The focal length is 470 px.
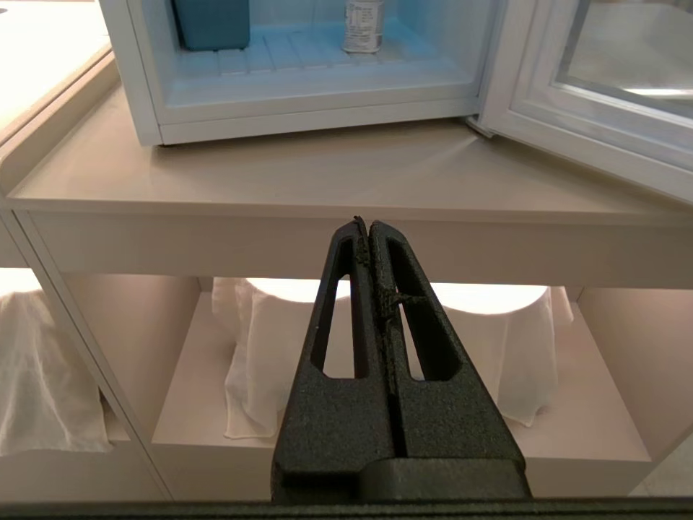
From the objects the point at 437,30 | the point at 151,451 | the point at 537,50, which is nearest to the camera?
the point at 537,50

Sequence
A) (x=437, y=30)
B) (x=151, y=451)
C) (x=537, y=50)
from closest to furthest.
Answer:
(x=537, y=50) < (x=437, y=30) < (x=151, y=451)

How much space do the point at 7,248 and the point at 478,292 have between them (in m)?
0.574

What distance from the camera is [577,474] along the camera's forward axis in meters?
0.806

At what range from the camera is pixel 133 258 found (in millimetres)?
467

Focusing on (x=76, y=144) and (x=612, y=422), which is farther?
(x=612, y=422)

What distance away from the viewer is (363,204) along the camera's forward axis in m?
0.421

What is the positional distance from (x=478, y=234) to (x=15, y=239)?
0.452m

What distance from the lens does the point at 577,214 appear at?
42.4cm

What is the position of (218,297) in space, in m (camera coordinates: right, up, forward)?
(-0.216, -0.063, 0.789)

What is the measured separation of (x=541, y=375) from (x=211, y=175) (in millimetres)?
604

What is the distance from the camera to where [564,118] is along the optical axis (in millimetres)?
434

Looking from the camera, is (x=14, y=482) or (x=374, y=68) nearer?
(x=374, y=68)

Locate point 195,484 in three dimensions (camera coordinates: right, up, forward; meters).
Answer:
(-0.279, -0.413, 0.856)

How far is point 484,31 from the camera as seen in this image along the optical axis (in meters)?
0.466

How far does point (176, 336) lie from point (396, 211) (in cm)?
59.2

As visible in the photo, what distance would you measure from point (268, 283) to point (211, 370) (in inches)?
10.50

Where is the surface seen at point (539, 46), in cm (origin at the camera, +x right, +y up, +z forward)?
(17.1, 18.9, 42.4)

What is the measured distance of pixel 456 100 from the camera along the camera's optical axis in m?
0.508

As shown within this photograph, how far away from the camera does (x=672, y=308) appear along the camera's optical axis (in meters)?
0.722

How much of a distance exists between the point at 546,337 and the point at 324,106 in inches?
19.23

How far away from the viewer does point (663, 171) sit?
15.59 inches

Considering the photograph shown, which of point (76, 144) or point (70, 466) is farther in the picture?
point (70, 466)
